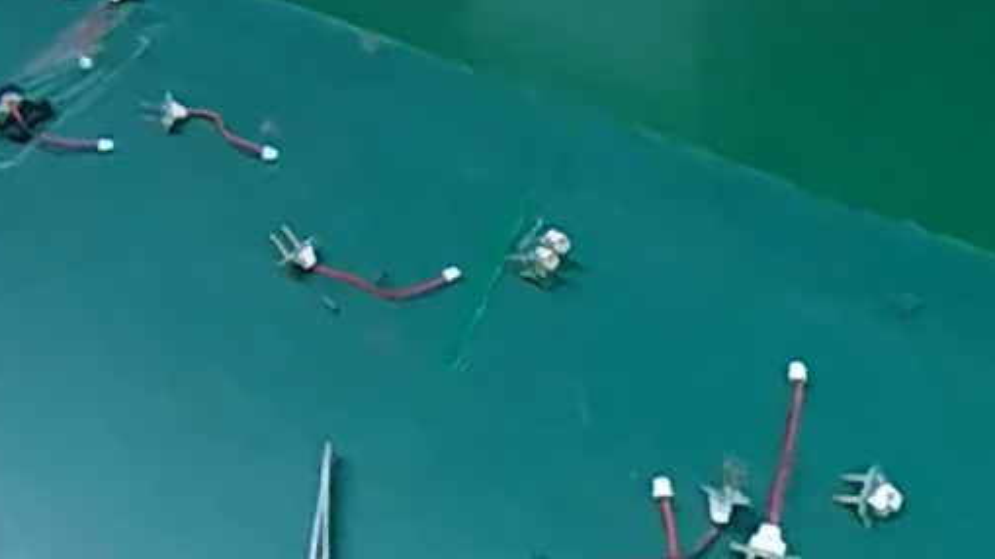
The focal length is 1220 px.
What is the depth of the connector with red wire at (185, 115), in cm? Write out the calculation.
Edges: (156, 107), (278, 160)
True size ≈ 4.9 cm
Apparent size = √((278 - 156)² + (160 - 107)²) = 133 px
Distance = focal length · true size / apparent size = 1220 · 4.9 / 133 = 44.9 cm
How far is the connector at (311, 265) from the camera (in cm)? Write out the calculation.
Edges: (267, 238), (458, 283)
True size ≈ 6.3 cm
Apparent size = √((458 - 267)² + (283 - 238)²) = 196 px
Distance = focal length · true size / apparent size = 1220 · 6.3 / 196 = 39.2 cm
